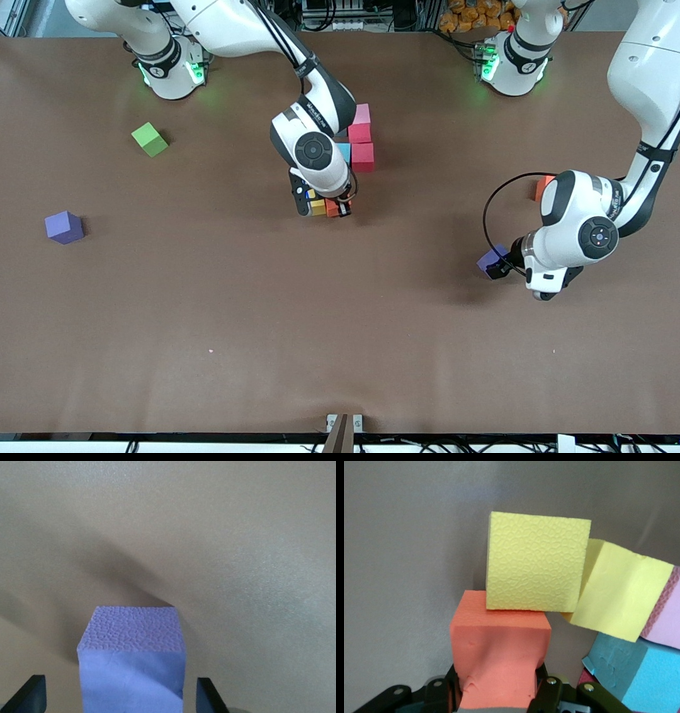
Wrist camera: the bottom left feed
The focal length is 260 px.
Distance and direction, both horizontal and vertical, from the gripper's aim to the purple block at (131,676)?
That's 7 millimetres to the right and 18 millimetres up.

